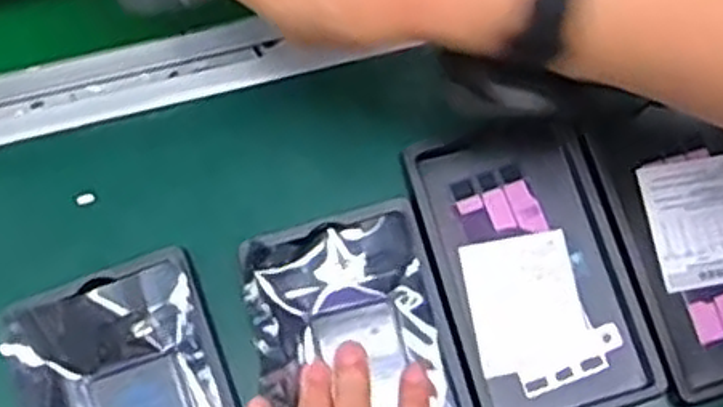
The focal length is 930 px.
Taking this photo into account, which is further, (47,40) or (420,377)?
(47,40)

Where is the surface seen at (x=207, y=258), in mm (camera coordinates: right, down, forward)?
(-80, 29, 497)

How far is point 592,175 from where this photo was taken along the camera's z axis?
0.479 meters

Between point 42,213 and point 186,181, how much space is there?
0.248 feet

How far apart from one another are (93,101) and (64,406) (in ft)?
0.544

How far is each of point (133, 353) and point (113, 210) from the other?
0.077m

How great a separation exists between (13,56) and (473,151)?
26.2 cm

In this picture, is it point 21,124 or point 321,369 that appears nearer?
point 321,369

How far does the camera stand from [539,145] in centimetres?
50.3

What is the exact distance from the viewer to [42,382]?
0.457 meters

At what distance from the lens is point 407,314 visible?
47.0 centimetres

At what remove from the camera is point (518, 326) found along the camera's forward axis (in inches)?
19.49

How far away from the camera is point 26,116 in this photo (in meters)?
0.520

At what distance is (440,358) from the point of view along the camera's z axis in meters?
0.463

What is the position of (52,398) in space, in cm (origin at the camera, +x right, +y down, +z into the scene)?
(-14.5, 9.2, 45.6)

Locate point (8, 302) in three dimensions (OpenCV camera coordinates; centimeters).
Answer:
(-17.6, 4.9, 48.5)

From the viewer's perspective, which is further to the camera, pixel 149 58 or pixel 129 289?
pixel 149 58

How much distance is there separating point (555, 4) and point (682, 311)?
19.3cm

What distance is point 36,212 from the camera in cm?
50.1

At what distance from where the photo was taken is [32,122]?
0.519 m

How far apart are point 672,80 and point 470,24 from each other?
0.088 m
